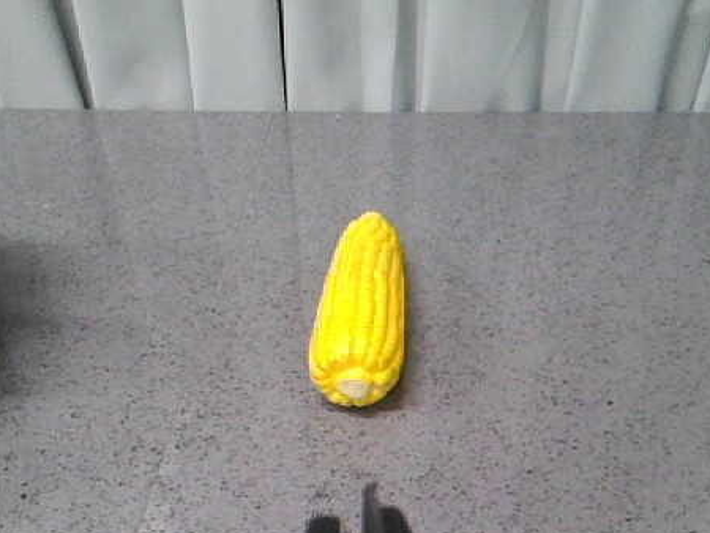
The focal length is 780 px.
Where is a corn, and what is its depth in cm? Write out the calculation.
Pixel: (357, 342)
Edges: (317, 307), (404, 310)
Size in pixels = sqrt((404 - 317)**2 + (310 - 307)**2) = 87 px
Real size ~ 4.9 cm
Distance = focal length * real size / size in pixels = 780 * 4.9 / 87 = 43.9 cm
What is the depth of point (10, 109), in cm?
76.4
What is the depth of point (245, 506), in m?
0.373
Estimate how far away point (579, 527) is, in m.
0.360
